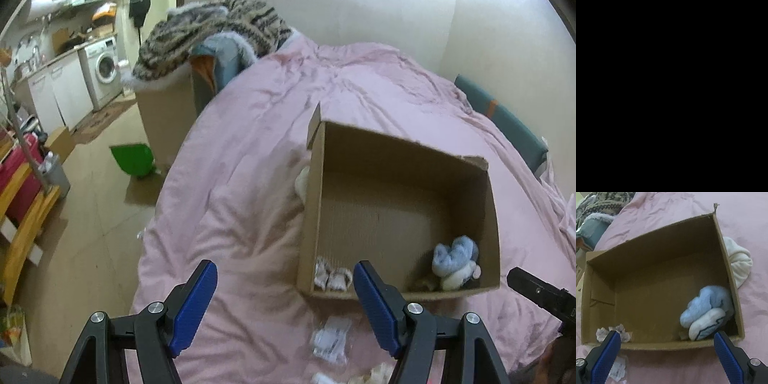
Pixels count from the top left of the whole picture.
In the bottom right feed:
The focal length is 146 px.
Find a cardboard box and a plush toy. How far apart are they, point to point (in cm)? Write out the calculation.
Cardboard box: at (603, 301), depth ≈ 32.4 cm
Plush toy: at (707, 313), depth ≈ 20.3 cm
Offset in the image plane ≈ 21.2 cm
Depth offset = 32.4 − 20.3 = 12.1 cm
Total distance = √(offset in the image plane² + depth offset²) = √(21.2² + 12.1²) = 24.4 cm
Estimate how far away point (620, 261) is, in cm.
30.6
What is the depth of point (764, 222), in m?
0.331
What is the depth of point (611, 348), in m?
0.093
